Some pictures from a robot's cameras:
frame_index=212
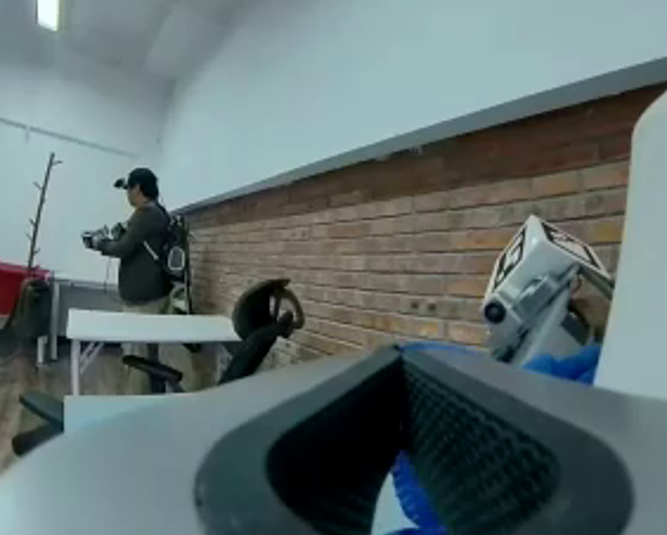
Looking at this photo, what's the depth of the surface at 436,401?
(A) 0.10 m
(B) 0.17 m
A
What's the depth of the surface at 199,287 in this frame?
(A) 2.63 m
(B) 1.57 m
A
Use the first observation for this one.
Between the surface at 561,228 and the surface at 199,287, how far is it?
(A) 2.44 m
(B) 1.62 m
A
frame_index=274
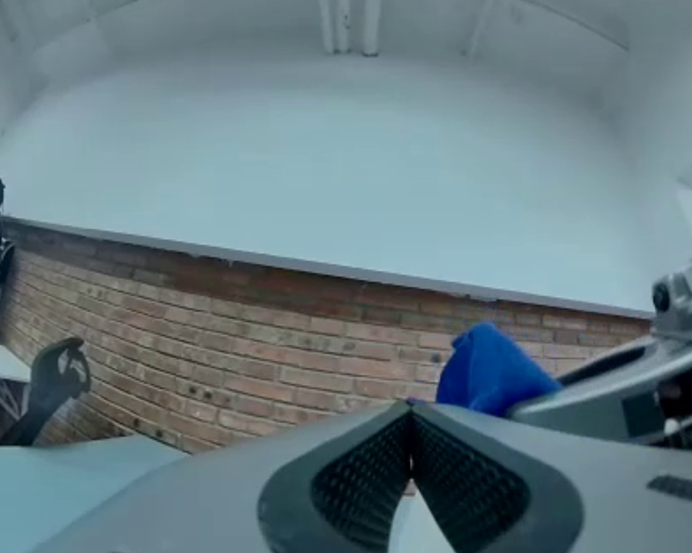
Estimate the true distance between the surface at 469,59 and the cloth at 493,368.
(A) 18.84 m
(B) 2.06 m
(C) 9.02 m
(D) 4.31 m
B
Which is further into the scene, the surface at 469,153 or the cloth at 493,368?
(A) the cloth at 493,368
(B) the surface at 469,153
B
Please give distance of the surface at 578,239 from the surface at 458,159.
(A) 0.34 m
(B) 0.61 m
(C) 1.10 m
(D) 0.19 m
B
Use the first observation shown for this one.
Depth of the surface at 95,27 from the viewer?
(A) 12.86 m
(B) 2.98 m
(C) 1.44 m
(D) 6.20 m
B
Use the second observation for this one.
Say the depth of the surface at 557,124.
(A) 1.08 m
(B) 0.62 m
A
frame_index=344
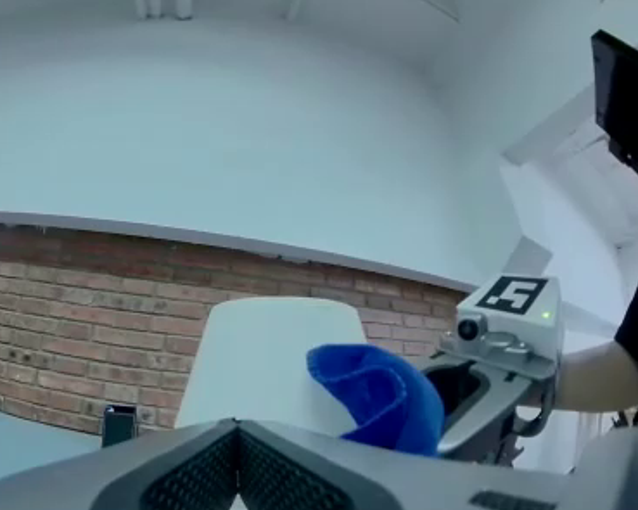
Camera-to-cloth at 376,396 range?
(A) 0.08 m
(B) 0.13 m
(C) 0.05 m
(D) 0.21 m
B
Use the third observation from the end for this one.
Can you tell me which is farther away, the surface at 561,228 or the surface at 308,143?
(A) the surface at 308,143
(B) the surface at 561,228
A
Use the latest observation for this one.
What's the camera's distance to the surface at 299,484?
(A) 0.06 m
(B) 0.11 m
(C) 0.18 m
A
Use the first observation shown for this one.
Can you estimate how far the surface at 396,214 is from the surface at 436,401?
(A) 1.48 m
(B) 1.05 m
B
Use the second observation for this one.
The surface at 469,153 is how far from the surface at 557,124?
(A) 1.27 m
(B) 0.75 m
B
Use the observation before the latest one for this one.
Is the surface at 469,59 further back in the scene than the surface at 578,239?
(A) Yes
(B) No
A
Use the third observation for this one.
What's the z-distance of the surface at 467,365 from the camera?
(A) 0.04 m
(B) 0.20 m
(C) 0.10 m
B
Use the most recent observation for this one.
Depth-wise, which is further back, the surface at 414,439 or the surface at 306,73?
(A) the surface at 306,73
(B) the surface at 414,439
A
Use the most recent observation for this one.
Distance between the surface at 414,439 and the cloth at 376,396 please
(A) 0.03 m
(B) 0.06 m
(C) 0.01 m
A
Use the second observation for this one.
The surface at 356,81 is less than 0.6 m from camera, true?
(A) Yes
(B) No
B
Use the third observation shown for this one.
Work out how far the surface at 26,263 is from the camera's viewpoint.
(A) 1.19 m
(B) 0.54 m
B
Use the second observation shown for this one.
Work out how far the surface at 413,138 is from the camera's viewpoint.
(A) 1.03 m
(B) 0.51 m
A
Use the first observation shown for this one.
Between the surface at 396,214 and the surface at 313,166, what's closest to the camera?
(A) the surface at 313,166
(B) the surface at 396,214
B
